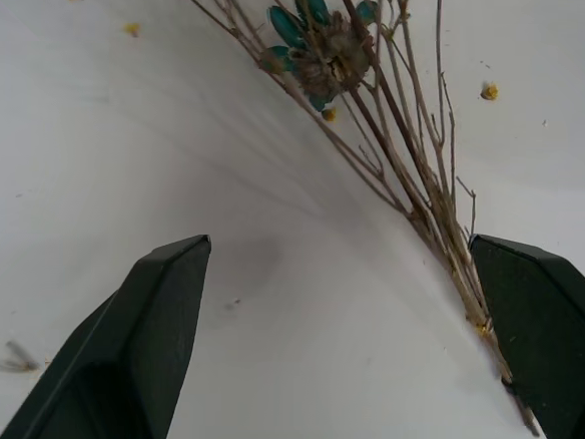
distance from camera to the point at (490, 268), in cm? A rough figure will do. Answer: 9
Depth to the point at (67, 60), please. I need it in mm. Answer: 140
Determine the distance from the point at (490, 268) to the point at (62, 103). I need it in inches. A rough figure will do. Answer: 6
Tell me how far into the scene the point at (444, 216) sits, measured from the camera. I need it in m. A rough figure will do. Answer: 0.15
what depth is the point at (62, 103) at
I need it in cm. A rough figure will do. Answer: 14
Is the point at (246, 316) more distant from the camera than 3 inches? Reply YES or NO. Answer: YES
